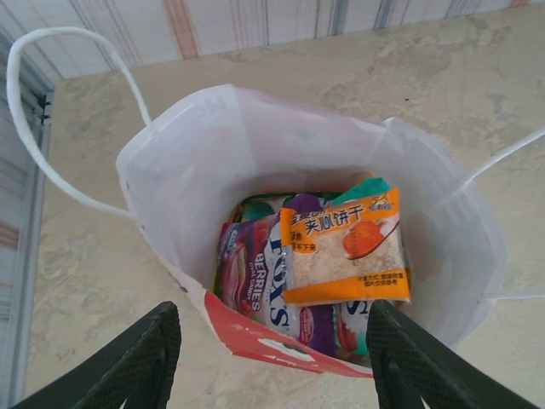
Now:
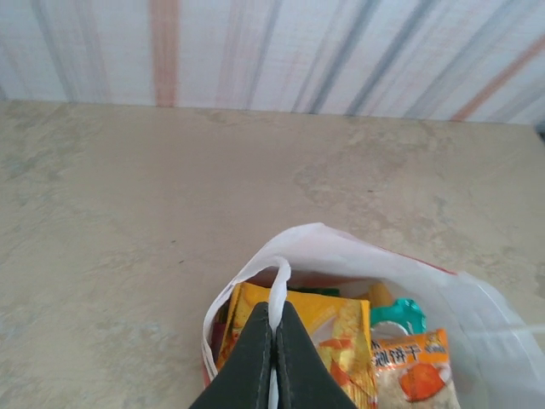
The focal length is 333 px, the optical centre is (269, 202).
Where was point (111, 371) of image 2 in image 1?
[162, 281]
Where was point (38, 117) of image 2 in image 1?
[88, 87]
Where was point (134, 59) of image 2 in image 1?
[150, 13]
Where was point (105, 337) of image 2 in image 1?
[155, 255]
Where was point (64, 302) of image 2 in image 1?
[121, 230]
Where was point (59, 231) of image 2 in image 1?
[112, 174]
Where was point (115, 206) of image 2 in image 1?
hidden
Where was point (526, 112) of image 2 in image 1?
out of view
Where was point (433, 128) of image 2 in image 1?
[484, 20]
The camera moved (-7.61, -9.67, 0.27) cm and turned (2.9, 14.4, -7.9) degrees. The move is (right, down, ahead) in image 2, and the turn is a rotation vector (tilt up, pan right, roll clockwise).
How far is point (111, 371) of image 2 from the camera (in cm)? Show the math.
In image 1: (162, 281)
Lens distortion: small
Without the rotation = (162, 281) rotated by (-2.9, -14.4, 7.9) degrees = (44, 287)
Parallax in y = 287 − 371 = -84 px
Pixels from centre = 287 − 202 = 85 px
Depth = (focal length × move down − pixels from centre × move ahead) ÷ parallax = (333 × (-9.67) − 85 × 0.27) ÷ (-84) = (-3220.11 − 22.95) ÷ (-84) = -3243.06 ÷ (-84) = 38.6 cm
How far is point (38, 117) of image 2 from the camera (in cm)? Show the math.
In image 1: (88, 87)
Lens distortion: small
Without the rotation = (88, 87) rotated by (-2.9, -14.4, 7.9) degrees = (-14, 52)
Parallax in y = 52 − 117 = -65 px
Pixels from centre = 52 − 202 = -150 px
Depth = (focal length × move down − pixels from centre × move ahead) ÷ parallax = (333 × (-9.67) − (-150) × 0.27) ÷ (-65) = (-3220.11 − (-40.5)) ÷ (-65) = -3179.61 ÷ (-65) = 48.9 cm
